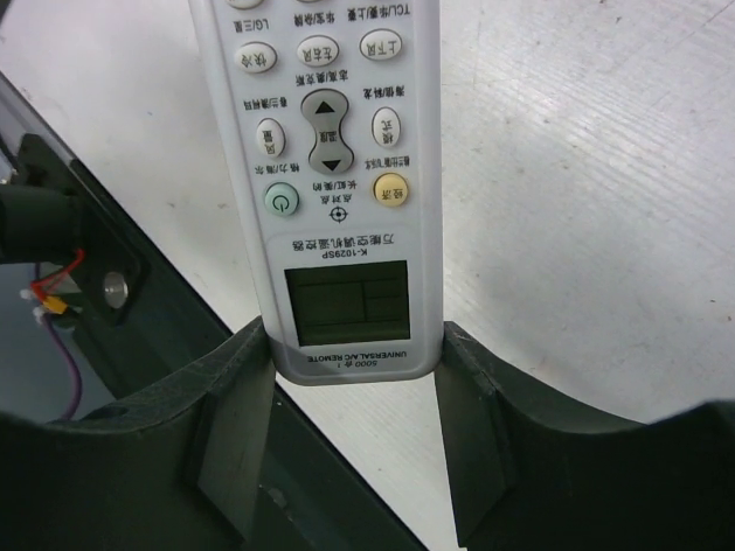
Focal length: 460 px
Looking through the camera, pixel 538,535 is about 6.9 centimetres away.
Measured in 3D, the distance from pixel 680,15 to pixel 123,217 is 37.9 centimetres.
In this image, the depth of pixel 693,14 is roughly 18.6 centimetres.
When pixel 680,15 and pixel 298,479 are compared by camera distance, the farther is pixel 298,479.
